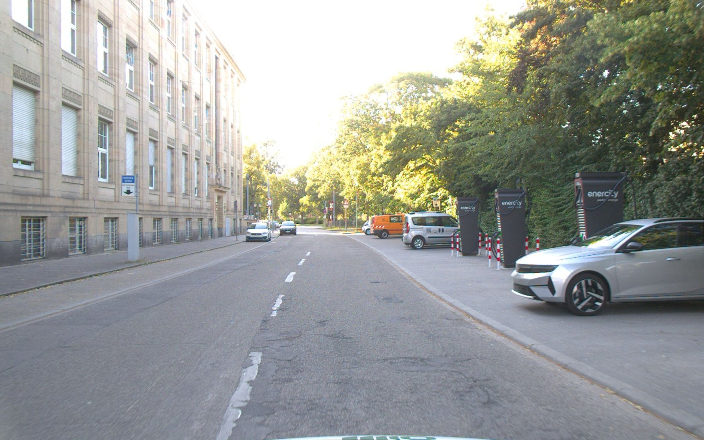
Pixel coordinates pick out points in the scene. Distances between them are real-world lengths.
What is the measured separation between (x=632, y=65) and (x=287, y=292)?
8619 mm

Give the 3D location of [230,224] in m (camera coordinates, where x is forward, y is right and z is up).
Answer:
(53.87, -11.55, -0.71)

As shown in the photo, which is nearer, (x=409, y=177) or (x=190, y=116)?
(x=190, y=116)

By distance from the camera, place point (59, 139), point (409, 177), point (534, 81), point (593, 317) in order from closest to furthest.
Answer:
1. point (593, 317)
2. point (59, 139)
3. point (534, 81)
4. point (409, 177)

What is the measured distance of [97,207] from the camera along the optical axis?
25.0 meters

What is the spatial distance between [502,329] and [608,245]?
273cm

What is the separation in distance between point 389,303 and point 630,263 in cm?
440

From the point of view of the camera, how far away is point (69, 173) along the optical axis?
23333 mm

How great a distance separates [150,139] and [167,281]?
1783 centimetres

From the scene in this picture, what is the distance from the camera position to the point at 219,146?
50348 mm

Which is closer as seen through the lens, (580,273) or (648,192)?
(580,273)

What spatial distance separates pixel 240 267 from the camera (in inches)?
840

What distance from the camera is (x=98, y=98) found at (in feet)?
82.6

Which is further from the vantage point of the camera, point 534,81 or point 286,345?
point 534,81

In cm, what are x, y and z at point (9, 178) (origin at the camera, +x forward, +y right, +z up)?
(1847, -1085, 112)

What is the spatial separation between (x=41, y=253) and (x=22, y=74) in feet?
19.0

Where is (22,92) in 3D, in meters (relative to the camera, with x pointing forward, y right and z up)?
(19.99, -11.31, 3.97)

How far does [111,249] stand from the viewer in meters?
26.7

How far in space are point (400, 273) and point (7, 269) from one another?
39.5ft

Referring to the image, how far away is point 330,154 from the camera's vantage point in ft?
244

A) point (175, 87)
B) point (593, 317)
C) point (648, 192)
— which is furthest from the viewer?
point (175, 87)

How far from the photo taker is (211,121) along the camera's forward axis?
1858 inches

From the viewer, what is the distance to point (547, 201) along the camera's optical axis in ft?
70.8
